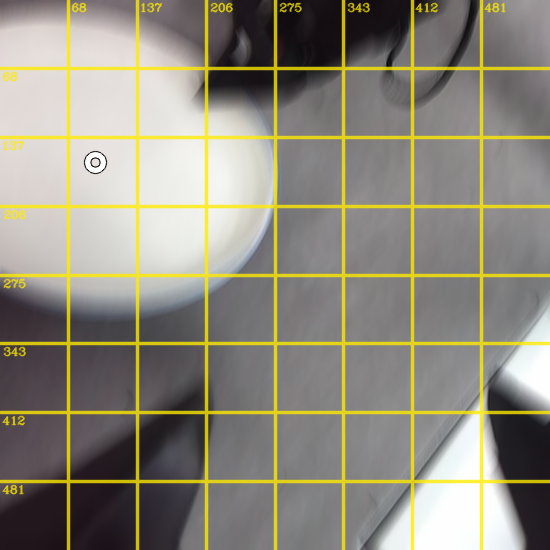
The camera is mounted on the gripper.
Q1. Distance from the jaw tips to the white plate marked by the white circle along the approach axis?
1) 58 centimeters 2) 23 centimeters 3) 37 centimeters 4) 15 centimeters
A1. 2

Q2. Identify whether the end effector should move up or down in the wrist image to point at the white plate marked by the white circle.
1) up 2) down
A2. 1

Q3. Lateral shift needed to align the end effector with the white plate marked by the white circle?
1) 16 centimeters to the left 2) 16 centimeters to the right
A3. 1

